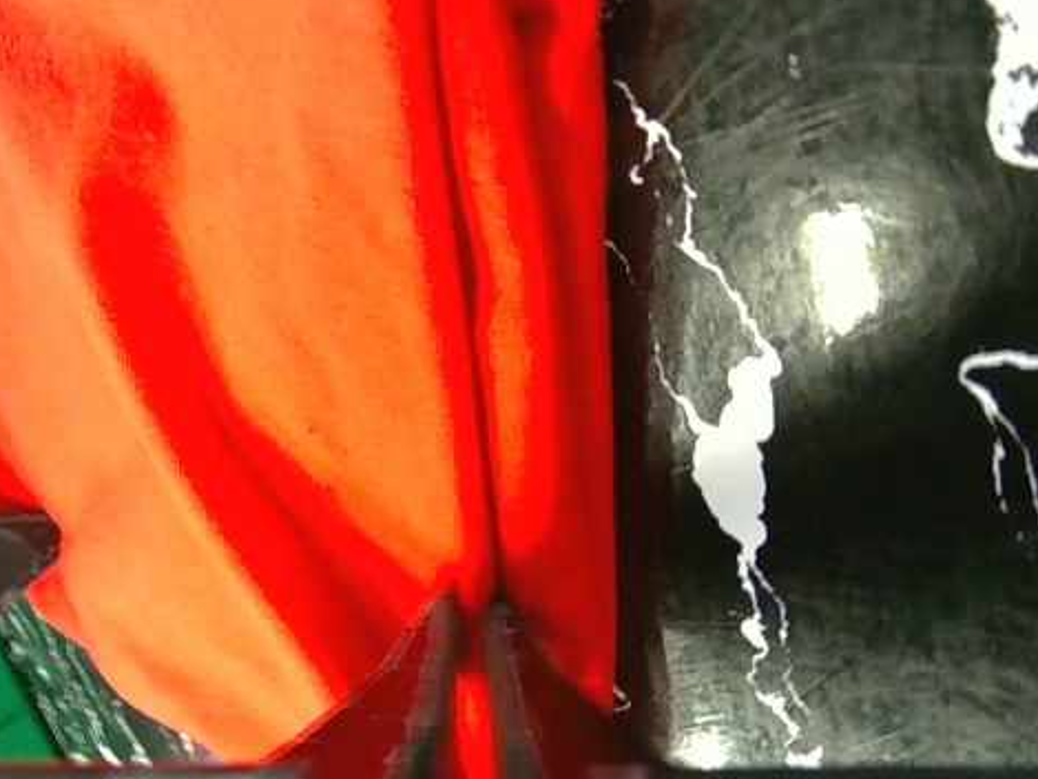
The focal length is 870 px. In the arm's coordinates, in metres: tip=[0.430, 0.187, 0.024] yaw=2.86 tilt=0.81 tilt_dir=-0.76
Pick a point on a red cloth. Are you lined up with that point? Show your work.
Red cloth: pixel (218, 253)
Going straight down, the gripper lands at: (520, 584)
Error right in the image ≈ -0.051 m
Error up in the image ≈ 0.055 m
Image right, in the arm's axes = (cos(yaw), sin(yaw)) = (cos(2.86), sin(2.86)) = (-0.961, 0.278)
Image up, in the arm's axes = (-sin(yaw), cos(yaw)) = (-0.278, -0.961)
Move = error right × image right + error up × image up = -0.051 × (-0.961, 0.278) + 0.055 × (-0.278, -0.961) = (0.034, -0.067) m
New position = tip + move = (0.430, 0.187) + (0.034, -0.067) = (0.464, 0.120) m
Length of the move = √(0.034² + (-0.067)²) = 0.075 m
Lined up (within 0.02 m)? 0.075 ≥ 0.02, so no
